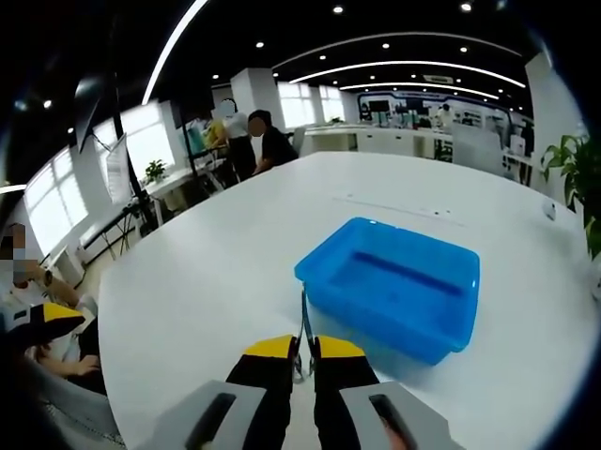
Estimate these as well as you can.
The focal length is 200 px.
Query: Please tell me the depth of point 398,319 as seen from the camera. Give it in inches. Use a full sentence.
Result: In camera coordinates, point 398,319 has a depth of 4.9 in.
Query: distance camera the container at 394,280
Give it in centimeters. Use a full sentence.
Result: From the lens, the container at 394,280 is about 21.3 cm away.
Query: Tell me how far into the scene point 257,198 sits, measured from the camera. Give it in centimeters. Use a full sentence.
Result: Point 257,198 lies at roughly 53.9 cm from the camera.
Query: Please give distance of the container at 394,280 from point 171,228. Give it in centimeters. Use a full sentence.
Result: The segment joining the container at 394,280 and point 171,228 has a length of 57.7 cm.
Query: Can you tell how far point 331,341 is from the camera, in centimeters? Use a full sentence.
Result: The camera sees point 331,341 at a depth of 9.4 cm.
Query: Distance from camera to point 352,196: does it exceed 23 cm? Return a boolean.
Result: True
